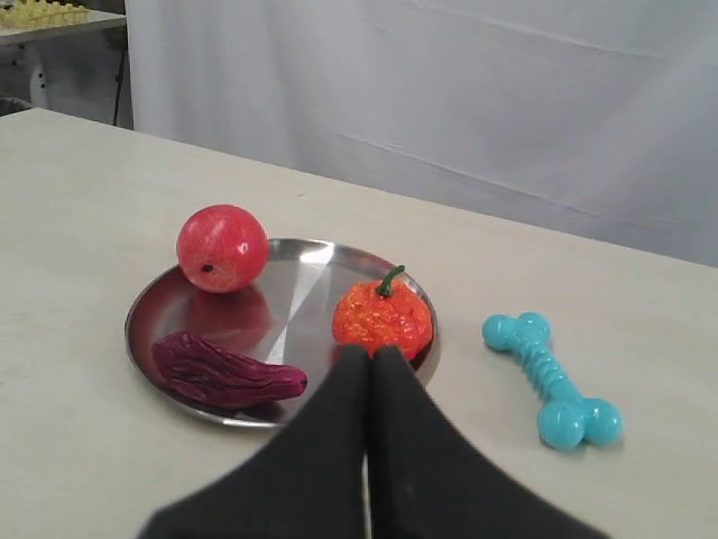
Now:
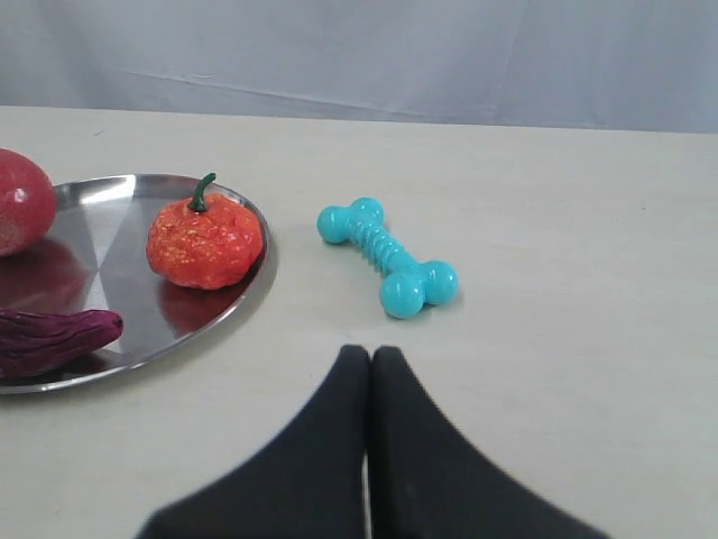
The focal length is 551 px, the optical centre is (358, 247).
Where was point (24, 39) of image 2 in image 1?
[251, 92]
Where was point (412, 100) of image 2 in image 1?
[589, 202]
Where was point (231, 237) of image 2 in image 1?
[407, 327]
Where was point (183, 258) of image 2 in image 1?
[364, 336]
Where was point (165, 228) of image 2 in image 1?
[354, 305]
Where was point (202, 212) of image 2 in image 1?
[386, 298]
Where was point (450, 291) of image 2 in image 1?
[612, 434]
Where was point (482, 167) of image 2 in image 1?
[662, 302]
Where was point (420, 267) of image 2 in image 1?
[583, 402]
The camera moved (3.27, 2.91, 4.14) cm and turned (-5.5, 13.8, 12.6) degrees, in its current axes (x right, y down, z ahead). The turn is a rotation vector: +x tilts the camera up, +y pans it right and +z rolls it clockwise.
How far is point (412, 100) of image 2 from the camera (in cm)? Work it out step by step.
In image 1: (589, 202)
Lens distortion: small
Corrected for the turn = (589, 202) rotated by (5.5, -13.8, -12.6) degrees = (428, 120)
Parallax in y = 120 - 100 = 20 px
Pixels from centre = 120 - 247 = -127 px
Depth = (focal length × move down - pixels from centre × move ahead) / parallax = (551 × 2.91 - (-127) × 4.14) / 20 = (1603.41 - (-525.78)) / 20 = 2129.19 / 20 = 106.5 cm
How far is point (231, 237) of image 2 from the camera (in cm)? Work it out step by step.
In image 1: (407, 327)
Lens distortion: small
Corrected for the turn = (407, 327) rotated by (5.5, -13.8, -12.6) degrees = (285, 276)
Parallax in x = 285 - 231 = 54 px
Pixels from centre = 285 - 358 = -73 px
Depth = (focal length × move right - pixels from centre × move ahead) / parallax = (551 × 3.27 - (-73) × 4.14) / 54 = (1801.77 - (-302.22)) / 54 = 2103.99 / 54 = 39.0 cm
